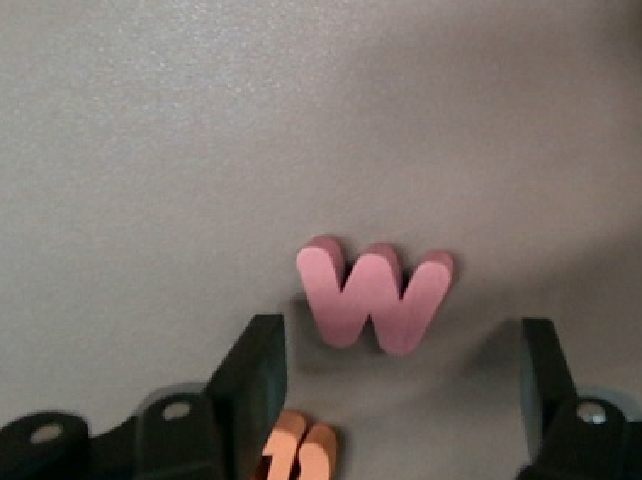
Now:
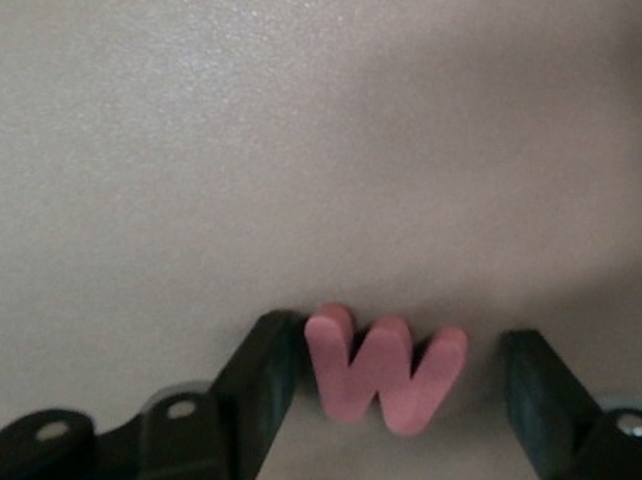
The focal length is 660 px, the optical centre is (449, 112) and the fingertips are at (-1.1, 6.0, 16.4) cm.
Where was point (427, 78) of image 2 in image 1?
[427, 60]
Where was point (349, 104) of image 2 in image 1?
[350, 85]
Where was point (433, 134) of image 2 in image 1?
[437, 113]
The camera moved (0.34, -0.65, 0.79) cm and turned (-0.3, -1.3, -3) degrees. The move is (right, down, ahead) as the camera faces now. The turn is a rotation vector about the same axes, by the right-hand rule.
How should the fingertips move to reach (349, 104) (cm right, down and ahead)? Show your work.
Same point in image 1: (350, 85)
Lens distortion: small
With the camera's turn undone = (350, 85) rotated by (0.3, 1.3, 3) degrees = (367, 77)
Disparity in y = 77 − 104 = -27 px
Pixels from centre = 77 − 112 = -35 px
Depth = (focal length × move down − pixels from centre × move ahead) / disparity = (660 × (-0.65) − (-35) × 0.79) / (-27) = (-429 − (-27.65)) / (-27) = -401.35 / (-27) = 14.9 cm
Right of the camera = (x − centre x) × depth / focal length = (349 − 449) × 14.9 / 660 = -2.3 cm
Down from the camera = (y − centre y) × depth / focal length = (104 − 112) × 14.9 / 660 = -0.2 cm
Offset = (right, down, depth) − fingertips = (-2.3, -0.2, 14.9) − (-1.1, 6.0, 16.4) = (-1.2, -6.2, -1.5) cm
Would the fingertips close on that exact spot? no
